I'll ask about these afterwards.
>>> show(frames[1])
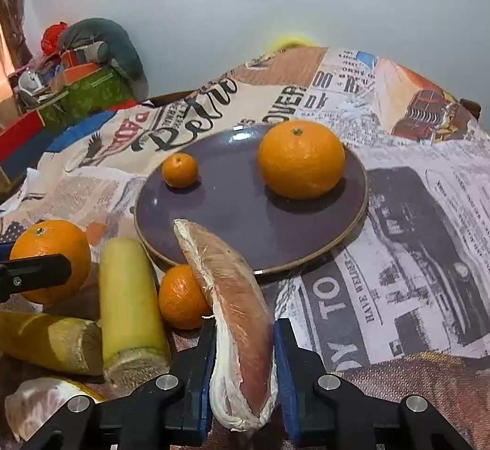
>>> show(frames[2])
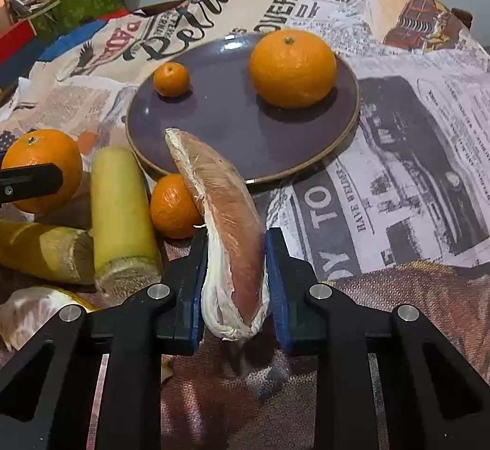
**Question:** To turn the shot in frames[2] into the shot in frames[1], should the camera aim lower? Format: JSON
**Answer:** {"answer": "no"}

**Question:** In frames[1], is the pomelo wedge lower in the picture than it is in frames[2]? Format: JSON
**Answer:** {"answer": "yes"}

